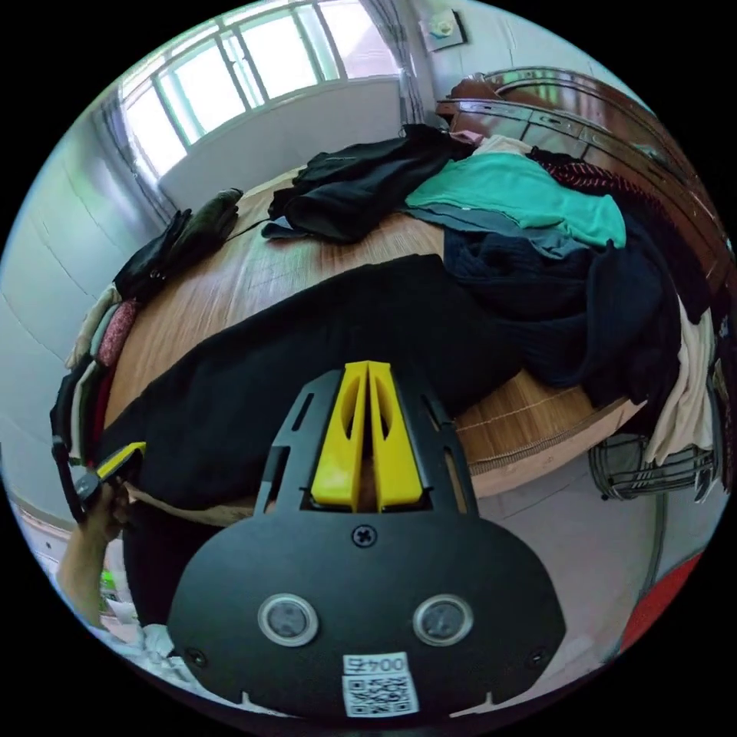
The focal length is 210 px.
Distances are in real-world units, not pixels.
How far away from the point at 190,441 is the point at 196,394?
8.6 centimetres

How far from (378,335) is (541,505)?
1.026m

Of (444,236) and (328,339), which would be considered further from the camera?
(444,236)

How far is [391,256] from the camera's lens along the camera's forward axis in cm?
39.7

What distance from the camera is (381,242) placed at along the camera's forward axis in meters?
0.427

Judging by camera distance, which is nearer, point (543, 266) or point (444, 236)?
point (543, 266)

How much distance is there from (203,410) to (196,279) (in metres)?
0.632

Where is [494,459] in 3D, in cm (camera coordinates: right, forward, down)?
(13.9, 20.3, 9.7)

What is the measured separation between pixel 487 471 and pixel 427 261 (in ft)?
1.005

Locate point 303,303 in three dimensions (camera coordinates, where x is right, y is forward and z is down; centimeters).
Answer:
(-10.8, 33.0, -11.2)

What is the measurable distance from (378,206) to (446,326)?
42.3 centimetres

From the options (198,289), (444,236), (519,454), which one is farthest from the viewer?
(198,289)

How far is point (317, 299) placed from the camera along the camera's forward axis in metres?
0.327

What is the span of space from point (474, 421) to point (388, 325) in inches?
6.36

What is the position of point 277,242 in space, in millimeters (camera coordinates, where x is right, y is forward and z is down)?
(-280, 543, -393)

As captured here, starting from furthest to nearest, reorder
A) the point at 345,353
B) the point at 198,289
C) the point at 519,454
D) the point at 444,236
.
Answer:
1. the point at 198,289
2. the point at 444,236
3. the point at 345,353
4. the point at 519,454

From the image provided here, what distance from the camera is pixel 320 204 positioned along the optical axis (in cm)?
40.9

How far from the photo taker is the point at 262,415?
0.259 meters

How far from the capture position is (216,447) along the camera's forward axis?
246mm

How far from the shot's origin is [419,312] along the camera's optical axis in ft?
0.881

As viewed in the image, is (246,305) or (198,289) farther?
(198,289)

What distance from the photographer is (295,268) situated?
0.452 meters

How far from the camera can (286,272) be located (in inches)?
17.81
